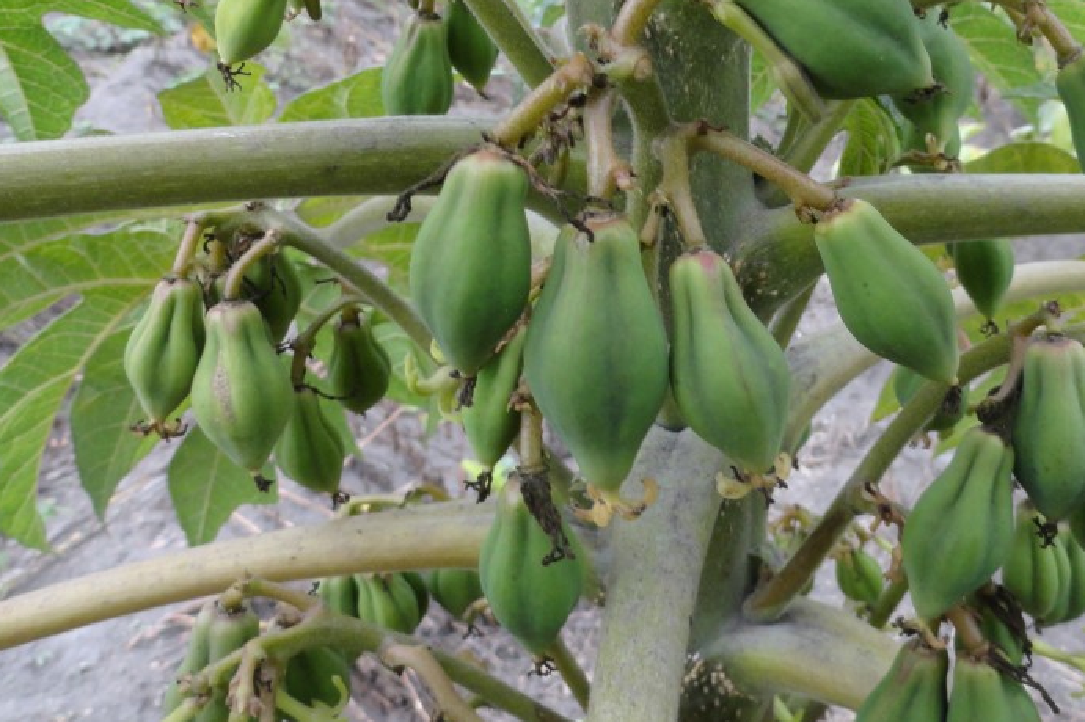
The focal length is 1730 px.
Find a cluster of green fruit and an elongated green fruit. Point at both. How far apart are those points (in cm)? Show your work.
Cluster of green fruit: at (253, 364), depth ≈ 67.5 cm
Elongated green fruit: at (597, 347), depth ≈ 53.0 cm
Offset in the image plane ≈ 14.7 cm
Depth offset = 67.5 - 53.0 = 14.5 cm
Total distance = √(offset in the image plane² + depth offset²) = √(14.7² + 14.5²) = 20.6 cm
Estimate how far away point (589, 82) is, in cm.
53.1
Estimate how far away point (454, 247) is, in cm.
53.0
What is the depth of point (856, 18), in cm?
54.5
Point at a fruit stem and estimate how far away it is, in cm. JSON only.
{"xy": [760, 165], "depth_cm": 55.7}
